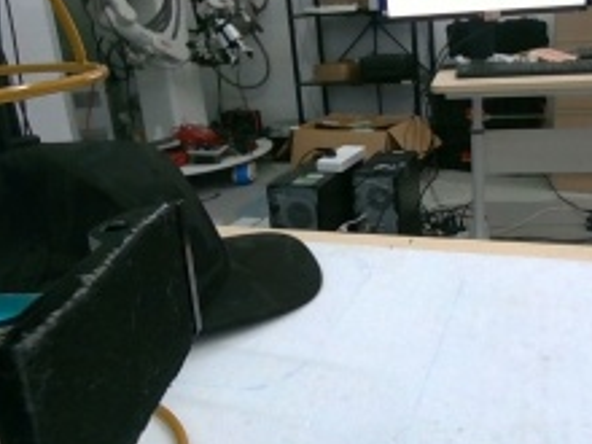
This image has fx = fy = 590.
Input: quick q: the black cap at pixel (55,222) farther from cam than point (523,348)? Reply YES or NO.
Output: YES.
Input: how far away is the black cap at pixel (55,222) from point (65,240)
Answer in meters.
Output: Approx. 0.014 m.
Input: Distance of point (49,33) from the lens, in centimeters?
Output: Approx. 223.3 cm.
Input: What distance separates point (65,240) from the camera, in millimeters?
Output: Approx. 390 mm.
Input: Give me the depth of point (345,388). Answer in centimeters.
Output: Approx. 32.5 cm.
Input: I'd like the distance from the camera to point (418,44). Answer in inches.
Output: Approx. 119.8 in.
